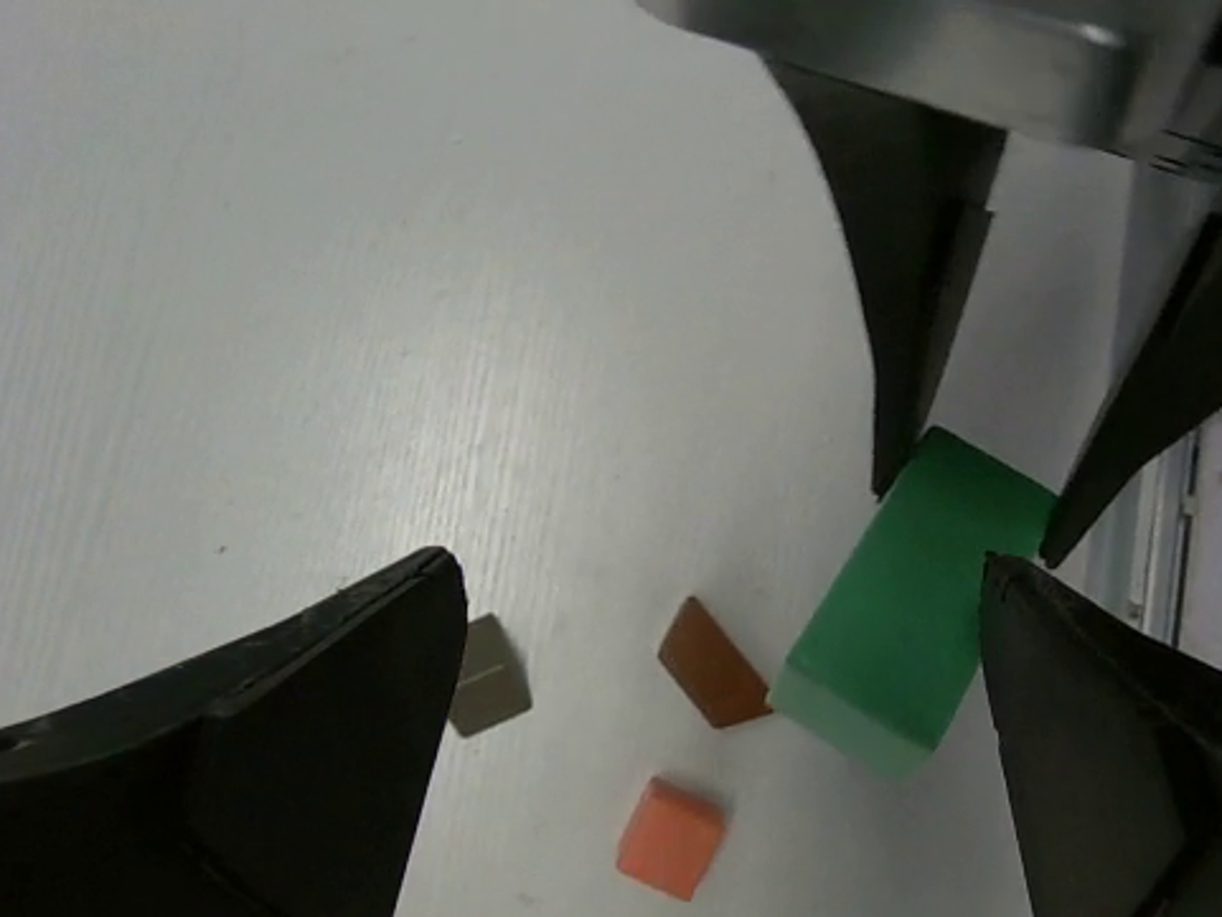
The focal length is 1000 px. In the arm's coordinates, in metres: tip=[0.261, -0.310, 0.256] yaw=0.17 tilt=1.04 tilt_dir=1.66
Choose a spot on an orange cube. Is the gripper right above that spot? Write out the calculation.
Orange cube: at (674, 834)
Spot straight below the gripper: (668, 600)
Error right in the picture ≈ 0.002 m
Error up in the picture ≈ -0.083 m
Picture right, in the arm's axes = (cos(yaw), sin(yaw)) = (cos(0.17), sin(0.17)) = (0.986, 0.169)
Picture up, in the arm's axes = (-sin(yaw), cos(yaw)) = (-0.169, 0.986)
Move = error right · picture right + error up · picture up = 0.002 · (0.986, 0.169) + (-0.083) · (-0.169, 0.986) = (0.016, -0.082) m
New position = tip + move = (0.261, -0.310) + (0.016, -0.082) = (0.277, -0.392) m
Length of the move = √(0.016² + (-0.082)²) = 0.084 m
Lined up (within 0.02 m)? 0.084 ≥ 0.02, so no
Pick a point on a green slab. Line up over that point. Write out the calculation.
Green slab: at (877, 676)
Spot straight below the gripper: (668, 600)
Error right in the picture ≈ 0.031 m
Error up in the picture ≈ -0.016 m
Picture right, in the arm's axes = (cos(yaw), sin(yaw)) = (cos(0.17), sin(0.17)) = (0.986, 0.169)
Picture up, in the arm's axes = (-sin(yaw), cos(yaw)) = (-0.169, 0.986)
Move = error right · picture right + error up · picture up = 0.031 · (0.986, 0.169) + (-0.016) · (-0.169, 0.986) = (0.033, -0.011) m
New position = tip + move = (0.261, -0.310) + (0.033, -0.011) = (0.294, -0.321) m
Length of the move = √(0.033² + (-0.011)²) = 0.035 m
Already lined up (within 0.02 m)? 0.035 ≥ 0.02, so no
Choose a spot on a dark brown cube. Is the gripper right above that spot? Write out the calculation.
Dark brown cube: at (702, 656)
Spot straight below the gripper: (668, 600)
Error right in the picture ≈ 0.012 m
Error up in the picture ≈ -0.020 m
Picture right, in the arm's axes = (cos(yaw), sin(yaw)) = (cos(0.17), sin(0.17)) = (0.986, 0.169)
Picture up, in the arm's axes = (-sin(yaw), cos(yaw)) = (-0.169, 0.986)
Move = error right · picture right + error up · picture up = 0.012 · (0.986, 0.169) + (-0.020) · (-0.169, 0.986) = (0.015, -0.018) m
New position = tip + move = (0.261, -0.310) + (0.015, -0.018) = (0.276, -0.328) m
Length of the move = √(0.015² + (-0.018)²) = 0.023 m
Lined up (within 0.02 m)? 0.023 ≥ 0.02, so no
